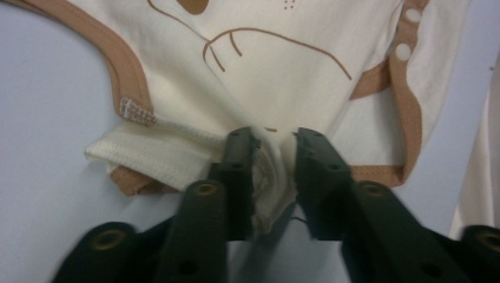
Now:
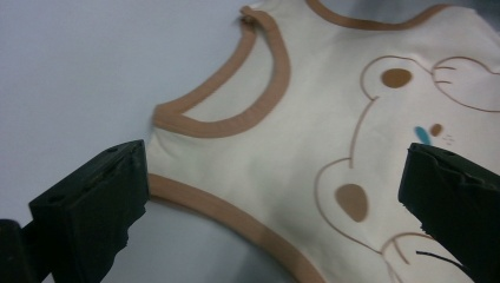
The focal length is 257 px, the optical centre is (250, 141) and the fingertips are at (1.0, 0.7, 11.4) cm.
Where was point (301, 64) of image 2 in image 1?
out of view
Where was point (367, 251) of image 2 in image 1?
[187, 32]
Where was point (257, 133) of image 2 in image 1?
out of view
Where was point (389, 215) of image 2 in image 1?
[231, 11]
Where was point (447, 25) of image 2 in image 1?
out of view
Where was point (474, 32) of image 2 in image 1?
out of view
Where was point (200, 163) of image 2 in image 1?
out of view
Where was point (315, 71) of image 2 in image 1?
out of view
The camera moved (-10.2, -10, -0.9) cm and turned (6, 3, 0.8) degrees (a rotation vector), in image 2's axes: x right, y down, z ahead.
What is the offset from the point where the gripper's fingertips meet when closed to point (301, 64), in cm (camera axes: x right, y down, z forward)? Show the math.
Match in image 1: out of view, so can't triangulate
Estimated depth ≈ 20.0 cm
Right of the camera = (x − centre x) × depth / focal length = (301 − 250) × 20.0 / 257 = 4.0 cm
Down from the camera = (y − centre y) × depth / focal length = (64 − 141) × 20.0 / 257 = -6.0 cm
Offset = (right, down, depth) − fingertips = (4.0, -6.0, 20.0) − (1.0, 0.7, 11.4) = (3.0, -6.7, 8.6) cm
Between the fingers? no
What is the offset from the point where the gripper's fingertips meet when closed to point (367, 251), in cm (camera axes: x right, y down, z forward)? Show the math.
Match in image 1: (187, 32)
Lens distortion: small
Without the rotation = (187, 32) rotated by (-6, -3, -0.8) degrees = (174, 62)
Disparity in x = 174 − 367 = -193 px
Pixels from centre = 174 − 250 = -76 px
Depth = (focal length × move right − pixels from centre × move ahead) / disparity = (257 × (-10.2) − (-76) × (-0.9)) / (-193) = (-2621.4 − 68.4) / (-193) = -2689.8 / (-193) = 13.9 cm
Right of the camera = (x − centre x) × depth / focal length = (367 − 250) × 13.9 / 257 = 6.3 cm
Down from the camera = (y − centre y) × depth / focal length = (251 − 141) × 13.9 / 257 = 5.9 cm
Offset = (right, down, depth) − fingertips = (6.3, 5.9, 13.9) − (1.0, 0.7, 11.4) = (5.3, 5.2, 2.5) cm
Between the fingers? no
